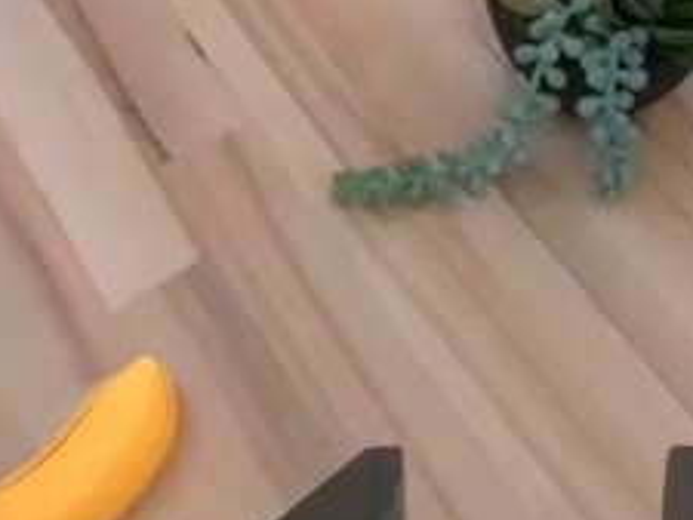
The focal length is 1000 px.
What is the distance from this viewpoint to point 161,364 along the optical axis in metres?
0.380

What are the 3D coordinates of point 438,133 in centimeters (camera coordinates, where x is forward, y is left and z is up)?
(43.5, -4.1, 5.4)

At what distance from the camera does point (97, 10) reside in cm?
49.3

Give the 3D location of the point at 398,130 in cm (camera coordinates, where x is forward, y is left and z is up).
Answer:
(43.9, -2.4, 5.6)

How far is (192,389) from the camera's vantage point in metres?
0.393

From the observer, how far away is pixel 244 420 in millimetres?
384

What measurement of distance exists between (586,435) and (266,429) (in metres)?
0.121

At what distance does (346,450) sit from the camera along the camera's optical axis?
373 millimetres

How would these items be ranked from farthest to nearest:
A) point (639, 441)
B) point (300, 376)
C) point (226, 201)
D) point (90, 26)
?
point (90, 26), point (226, 201), point (300, 376), point (639, 441)

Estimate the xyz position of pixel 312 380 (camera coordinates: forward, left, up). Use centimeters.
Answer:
(38.8, 1.2, -4.7)

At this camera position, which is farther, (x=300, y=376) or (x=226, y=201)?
(x=226, y=201)

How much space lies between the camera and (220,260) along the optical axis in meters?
0.419

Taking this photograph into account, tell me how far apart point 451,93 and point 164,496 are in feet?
0.687

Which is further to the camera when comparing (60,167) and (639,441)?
(60,167)

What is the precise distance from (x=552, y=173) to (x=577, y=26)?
68mm

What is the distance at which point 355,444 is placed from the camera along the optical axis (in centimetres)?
37.4

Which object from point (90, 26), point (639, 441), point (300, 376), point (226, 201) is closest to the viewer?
point (639, 441)

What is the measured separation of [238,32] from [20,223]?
0.431ft

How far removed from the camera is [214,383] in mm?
393

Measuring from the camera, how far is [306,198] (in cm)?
42.8

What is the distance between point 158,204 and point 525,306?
6.36 inches

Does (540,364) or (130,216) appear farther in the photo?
(130,216)

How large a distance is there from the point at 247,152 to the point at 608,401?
188 mm
